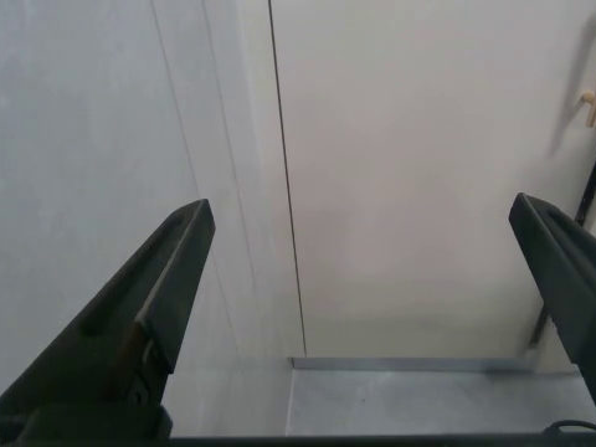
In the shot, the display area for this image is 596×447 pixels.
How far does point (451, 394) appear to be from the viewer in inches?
31.10

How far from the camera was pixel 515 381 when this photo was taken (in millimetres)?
810

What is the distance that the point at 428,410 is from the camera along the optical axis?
0.76m

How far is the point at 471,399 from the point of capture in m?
0.78

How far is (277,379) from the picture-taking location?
713 millimetres

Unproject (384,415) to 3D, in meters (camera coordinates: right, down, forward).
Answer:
(0.166, 0.369, 0.760)

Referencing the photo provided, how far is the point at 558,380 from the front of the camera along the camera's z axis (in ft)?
2.64

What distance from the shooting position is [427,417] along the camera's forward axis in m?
0.75

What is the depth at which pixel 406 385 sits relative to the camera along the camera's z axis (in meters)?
0.81

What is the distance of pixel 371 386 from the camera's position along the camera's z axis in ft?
2.66

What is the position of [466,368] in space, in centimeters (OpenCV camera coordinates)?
(36.7, 31.6, 84.7)
